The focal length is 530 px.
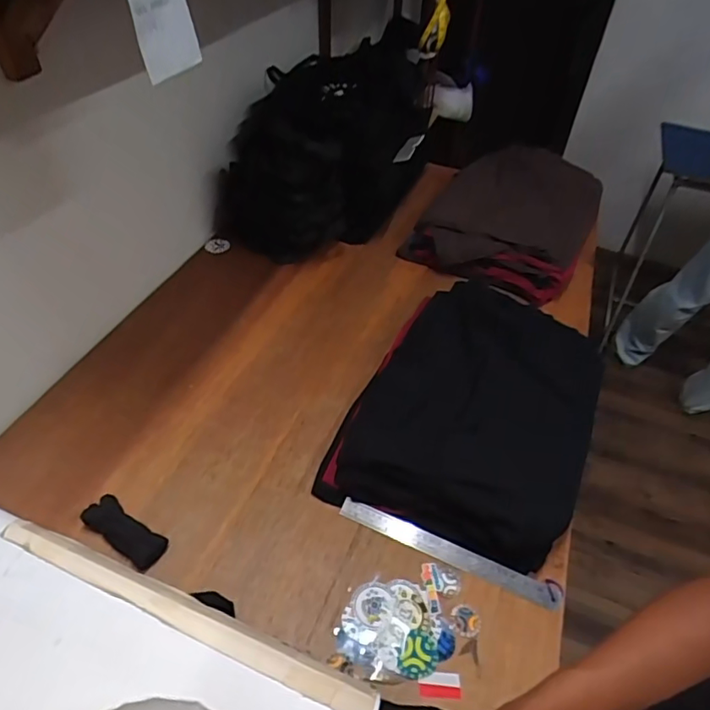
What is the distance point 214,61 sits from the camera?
1012 millimetres

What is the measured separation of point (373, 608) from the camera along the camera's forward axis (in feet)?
2.310

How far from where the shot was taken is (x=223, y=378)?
0.973 metres

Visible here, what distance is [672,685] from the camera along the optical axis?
0.359 metres

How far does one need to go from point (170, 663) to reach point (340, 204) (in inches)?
35.52

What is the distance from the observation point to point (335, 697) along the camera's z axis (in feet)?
1.629

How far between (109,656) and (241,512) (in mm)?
302

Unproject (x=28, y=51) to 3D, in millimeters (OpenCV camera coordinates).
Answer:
(-431, -400, 697)

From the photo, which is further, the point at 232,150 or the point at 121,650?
the point at 232,150

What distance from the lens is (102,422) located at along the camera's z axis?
877 mm

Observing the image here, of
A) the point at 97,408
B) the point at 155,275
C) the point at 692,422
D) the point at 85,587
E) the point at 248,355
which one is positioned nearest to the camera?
the point at 85,587

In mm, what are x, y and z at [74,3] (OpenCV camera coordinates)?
(-386, -484, 728)

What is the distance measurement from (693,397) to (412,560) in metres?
1.779

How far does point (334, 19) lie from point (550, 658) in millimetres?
1492

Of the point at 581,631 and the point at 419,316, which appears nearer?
the point at 419,316

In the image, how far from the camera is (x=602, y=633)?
1444mm

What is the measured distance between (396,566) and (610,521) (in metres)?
1.240

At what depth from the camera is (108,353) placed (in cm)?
99.1

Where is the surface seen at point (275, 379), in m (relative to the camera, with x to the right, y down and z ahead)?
(-0.144, 0.044, 0.963)

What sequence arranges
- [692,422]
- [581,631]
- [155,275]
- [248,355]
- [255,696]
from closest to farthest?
[255,696] → [248,355] → [155,275] → [581,631] → [692,422]

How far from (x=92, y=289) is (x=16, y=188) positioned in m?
0.227

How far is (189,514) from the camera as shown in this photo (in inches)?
30.80

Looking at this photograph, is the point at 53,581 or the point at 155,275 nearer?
the point at 53,581
